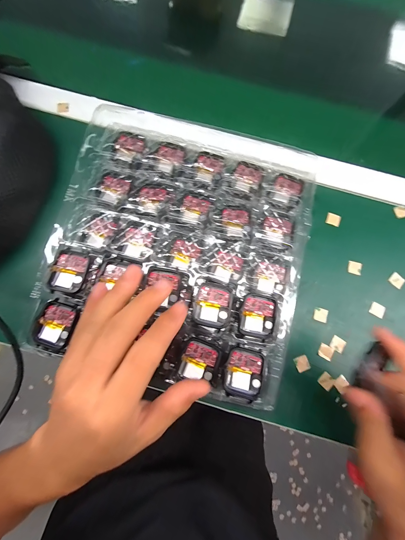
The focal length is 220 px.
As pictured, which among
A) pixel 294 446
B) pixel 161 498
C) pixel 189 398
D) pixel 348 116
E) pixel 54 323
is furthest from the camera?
pixel 294 446

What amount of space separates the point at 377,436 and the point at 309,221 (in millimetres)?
210

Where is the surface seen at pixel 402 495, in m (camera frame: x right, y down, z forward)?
(0.147, 0.165, 0.164)

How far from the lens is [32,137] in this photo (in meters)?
0.27

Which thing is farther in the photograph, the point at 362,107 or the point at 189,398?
the point at 362,107

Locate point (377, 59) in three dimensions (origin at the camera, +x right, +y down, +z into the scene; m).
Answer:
(0.466, -0.561, 0.590)

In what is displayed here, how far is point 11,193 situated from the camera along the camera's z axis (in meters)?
0.24

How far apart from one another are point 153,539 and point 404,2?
42.92 inches

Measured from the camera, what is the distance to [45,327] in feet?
0.73

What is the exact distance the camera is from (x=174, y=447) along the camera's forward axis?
338mm

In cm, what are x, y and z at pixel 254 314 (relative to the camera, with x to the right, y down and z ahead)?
(5.3, 4.5, 22.7)

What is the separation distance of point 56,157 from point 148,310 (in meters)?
0.26

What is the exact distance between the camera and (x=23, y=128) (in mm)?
260

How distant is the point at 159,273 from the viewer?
226 millimetres

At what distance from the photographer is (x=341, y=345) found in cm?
25.9

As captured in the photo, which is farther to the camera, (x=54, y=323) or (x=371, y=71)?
(x=371, y=71)

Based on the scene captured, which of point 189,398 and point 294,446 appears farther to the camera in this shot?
point 294,446

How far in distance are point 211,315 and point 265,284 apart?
7.4 centimetres

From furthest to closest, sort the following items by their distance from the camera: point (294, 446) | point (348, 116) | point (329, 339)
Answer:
point (294, 446) > point (348, 116) > point (329, 339)

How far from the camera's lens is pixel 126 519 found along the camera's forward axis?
0.28 meters

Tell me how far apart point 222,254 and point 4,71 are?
365mm

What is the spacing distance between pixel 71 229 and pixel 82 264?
0.05m

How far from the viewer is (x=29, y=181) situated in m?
0.26
